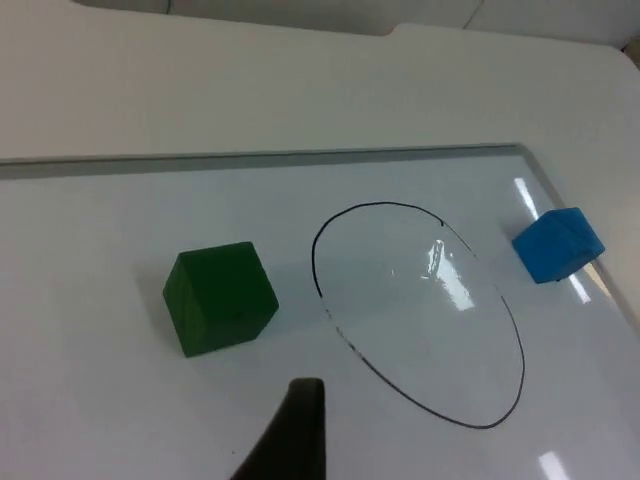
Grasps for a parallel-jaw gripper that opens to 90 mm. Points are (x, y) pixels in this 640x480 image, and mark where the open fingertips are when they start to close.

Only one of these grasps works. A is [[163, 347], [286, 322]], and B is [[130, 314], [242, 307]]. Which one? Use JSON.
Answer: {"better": "A", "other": "finger_hits_object"}

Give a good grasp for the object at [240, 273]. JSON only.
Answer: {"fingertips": [[156, 275], [277, 327]]}

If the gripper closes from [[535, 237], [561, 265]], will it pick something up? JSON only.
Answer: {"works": false, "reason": "too_narrow"}

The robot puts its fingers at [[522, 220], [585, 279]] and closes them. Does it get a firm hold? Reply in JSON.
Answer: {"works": true}

